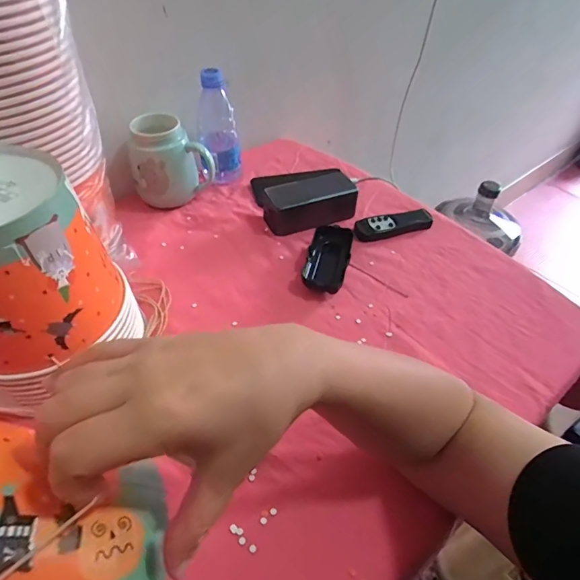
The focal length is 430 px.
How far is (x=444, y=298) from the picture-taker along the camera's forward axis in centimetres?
53.4

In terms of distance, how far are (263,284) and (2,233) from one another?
29.1cm

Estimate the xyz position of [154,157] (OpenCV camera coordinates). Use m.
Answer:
(-0.182, -0.177, 0.575)

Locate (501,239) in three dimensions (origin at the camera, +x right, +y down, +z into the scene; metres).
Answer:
(0.701, -0.168, 1.422)

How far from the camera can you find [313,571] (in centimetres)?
33.0

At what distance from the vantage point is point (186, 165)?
2.012ft

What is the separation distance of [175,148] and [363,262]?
0.30 meters

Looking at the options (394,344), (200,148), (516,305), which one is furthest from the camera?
(200,148)

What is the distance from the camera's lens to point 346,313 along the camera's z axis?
1.672 feet

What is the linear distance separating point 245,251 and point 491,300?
322 millimetres

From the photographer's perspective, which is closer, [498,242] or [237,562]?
[237,562]

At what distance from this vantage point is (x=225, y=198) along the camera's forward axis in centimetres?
66.2

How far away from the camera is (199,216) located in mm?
616

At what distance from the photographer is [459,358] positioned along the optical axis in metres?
0.47

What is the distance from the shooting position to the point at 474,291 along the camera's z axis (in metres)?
0.55

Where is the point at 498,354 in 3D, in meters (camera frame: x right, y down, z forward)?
(0.233, 0.072, 0.478)

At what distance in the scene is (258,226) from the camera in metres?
0.61

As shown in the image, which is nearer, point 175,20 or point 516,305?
point 516,305

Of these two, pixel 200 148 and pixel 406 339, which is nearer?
pixel 406 339

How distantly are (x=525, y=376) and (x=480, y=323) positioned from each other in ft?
0.25

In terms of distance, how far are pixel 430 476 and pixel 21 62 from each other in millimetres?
481

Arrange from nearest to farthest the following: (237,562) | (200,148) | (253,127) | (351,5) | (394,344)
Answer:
(237,562), (394,344), (200,148), (351,5), (253,127)

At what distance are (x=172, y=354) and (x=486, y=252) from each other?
53.1cm
